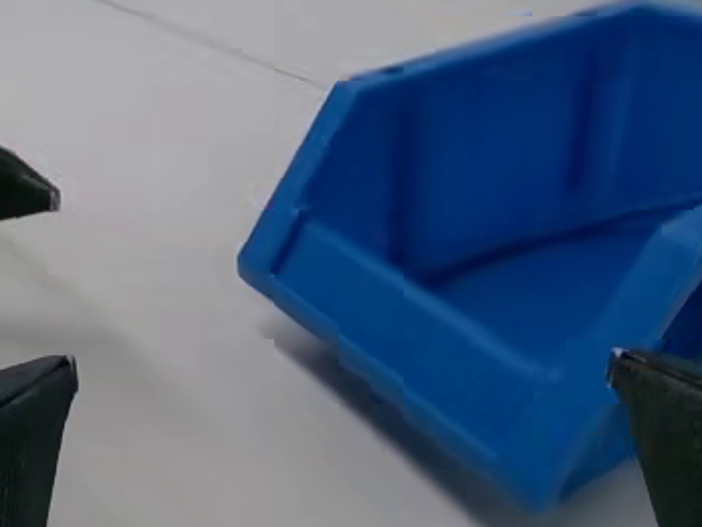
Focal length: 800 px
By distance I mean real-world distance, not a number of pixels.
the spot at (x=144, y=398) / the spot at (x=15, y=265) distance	9.5 cm
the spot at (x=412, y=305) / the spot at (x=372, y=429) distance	4.5 cm
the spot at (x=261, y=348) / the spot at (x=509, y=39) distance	12.5 cm
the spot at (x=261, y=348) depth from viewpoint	25.2 cm
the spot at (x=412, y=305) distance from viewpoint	19.9 cm
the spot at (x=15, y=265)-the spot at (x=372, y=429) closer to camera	the spot at (x=372, y=429)
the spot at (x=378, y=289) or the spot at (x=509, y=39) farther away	the spot at (x=509, y=39)
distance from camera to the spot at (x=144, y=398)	23.1 cm
